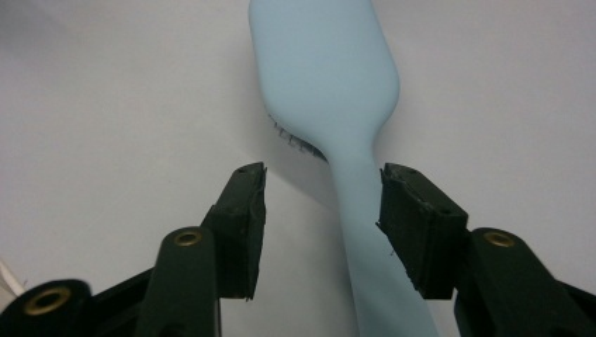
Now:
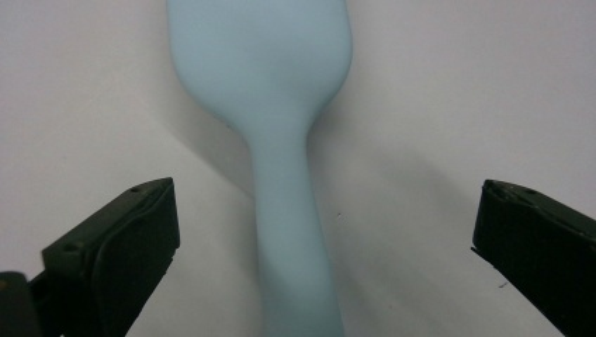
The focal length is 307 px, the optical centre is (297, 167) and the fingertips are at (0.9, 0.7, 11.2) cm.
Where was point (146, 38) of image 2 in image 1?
[229, 89]
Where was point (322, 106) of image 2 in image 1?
[381, 122]
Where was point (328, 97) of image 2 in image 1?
[384, 115]
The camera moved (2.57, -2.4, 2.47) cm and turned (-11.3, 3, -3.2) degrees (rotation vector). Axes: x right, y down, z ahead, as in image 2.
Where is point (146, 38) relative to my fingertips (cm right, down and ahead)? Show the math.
Same point in image 1: (229, 89)
Lens distortion: small
Corrected for the turn = (229, 89) rotated by (11.3, -3, 3.2) degrees = (213, 14)
Disparity in x = 213 - 146 = 67 px
Pixels from centre = 213 - 297 = -84 px
Depth = (focal length · move right - pixels from centre · move ahead) / disparity = (307 · 2.57 - (-84) · 2.47) / 67 = (788.99 - (-207.48)) / 67 = 996.47 / 67 = 14.9 cm
Right of the camera ≈ -7.4 cm
Down from the camera ≈ -6.4 cm
Offset = (right, down, depth) - fingertips = (-7.4, -6.4, 14.9) - (0.9, 0.7, 11.2) = (-8.3, -7.1, 3.7) cm
Between the fingers? no
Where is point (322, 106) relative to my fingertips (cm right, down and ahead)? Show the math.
Same point in image 1: (381, 122)
Lens distortion: small
Corrected for the turn = (381, 122) rotated by (11.3, -3, 3.2) degrees = (372, 63)
Disparity in x = 372 - 322 = 50 px
Pixels from centre = 372 - 297 = 75 px
Depth = (focal length · move right - pixels from centre · move ahead) / disparity = (307 · 2.57 - 75 · 2.47) / 50 = (788.99 - 185.25) / 50 = 603.74 / 50 = 12.1 cm
Right of the camera = (x - centre x) · depth / focal length = (322 - 297) · 12.1 / 307 = 1.0 cm
Down from the camera = (y - centre y) · depth / focal length = (106 - 167) · 12.1 / 307 = -2.4 cm
Offset = (right, down, depth) - fingertips = (1.0, -2.4, 12.1) - (0.9, 0.7, 11.2) = (0.1, -3.1, 0.9) cm
Between the fingers? no
